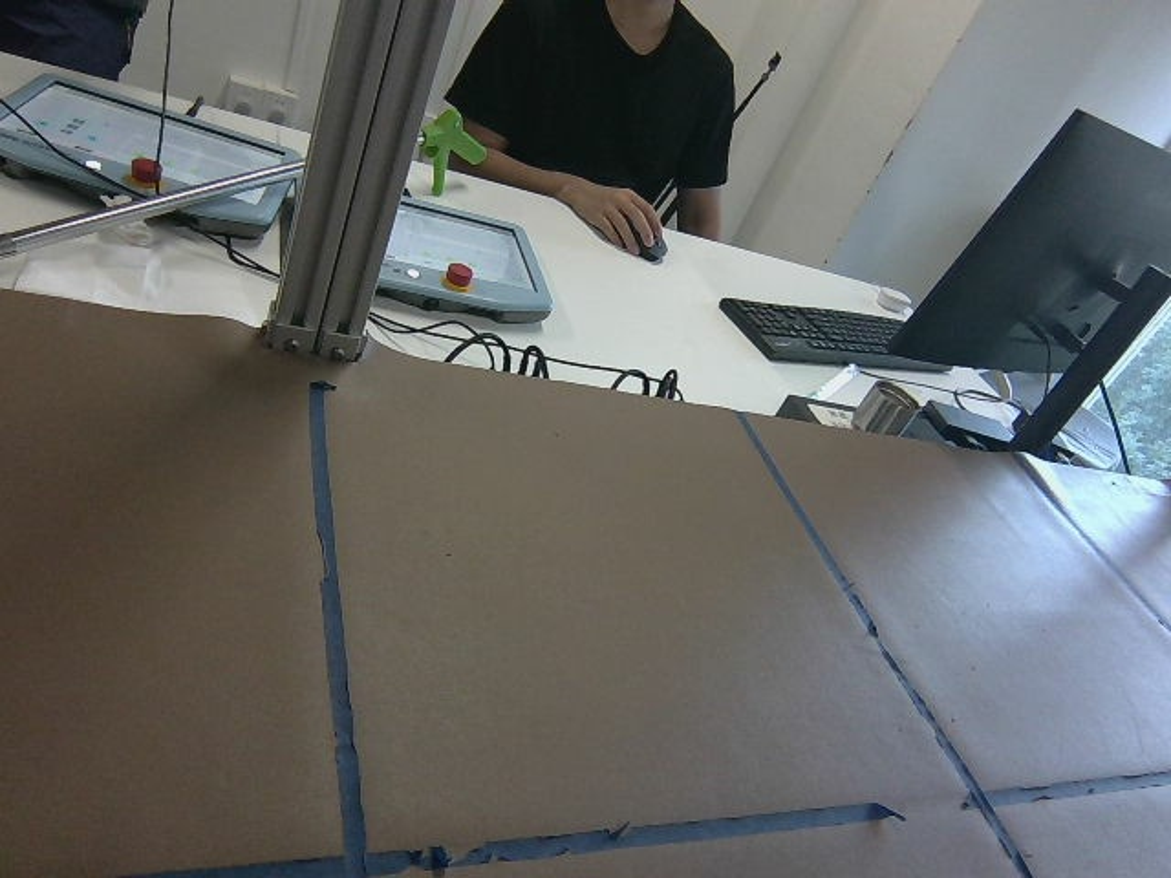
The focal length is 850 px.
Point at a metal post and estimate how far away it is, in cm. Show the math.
Pixel: (388, 44)
Opposite edges: (308, 159), (403, 184)
Span in the image = √((403 − 308)² + (184 − 159)²) = 98 px
True span ≈ 6.0 cm
Distance from the camera = focal length × true span / span in the image = 850 × 6.0 / 98 = 52.0 cm
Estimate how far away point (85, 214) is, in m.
0.78
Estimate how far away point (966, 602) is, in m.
0.72
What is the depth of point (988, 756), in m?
0.57
